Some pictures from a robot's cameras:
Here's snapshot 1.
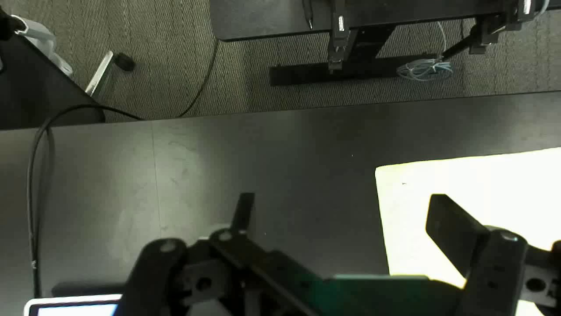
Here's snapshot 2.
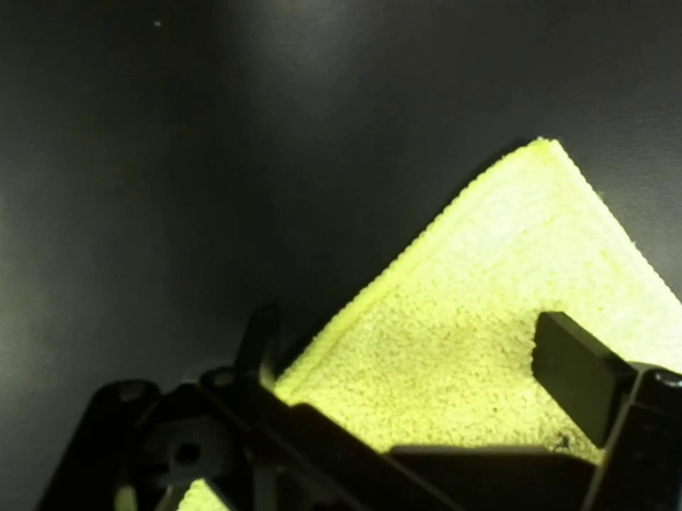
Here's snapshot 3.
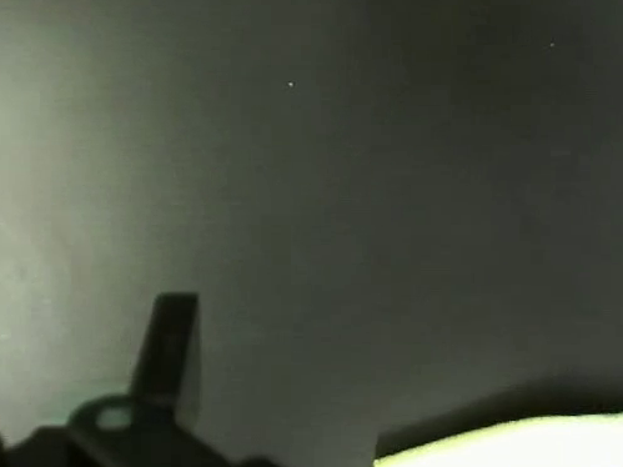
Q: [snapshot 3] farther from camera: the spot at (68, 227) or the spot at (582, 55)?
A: The spot at (68, 227).
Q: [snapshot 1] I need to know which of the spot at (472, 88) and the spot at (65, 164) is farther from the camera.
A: The spot at (472, 88).
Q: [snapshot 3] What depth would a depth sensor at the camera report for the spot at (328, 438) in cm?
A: About 57.1 centimetres.
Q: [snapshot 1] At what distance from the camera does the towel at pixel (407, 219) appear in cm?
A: About 56.3 centimetres.
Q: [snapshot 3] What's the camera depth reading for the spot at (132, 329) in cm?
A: About 58.5 centimetres.
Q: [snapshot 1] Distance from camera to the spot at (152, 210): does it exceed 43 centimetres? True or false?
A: True.
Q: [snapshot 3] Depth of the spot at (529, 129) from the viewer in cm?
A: About 51.2 centimetres.
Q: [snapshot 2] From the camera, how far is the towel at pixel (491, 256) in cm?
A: About 16.2 centimetres.
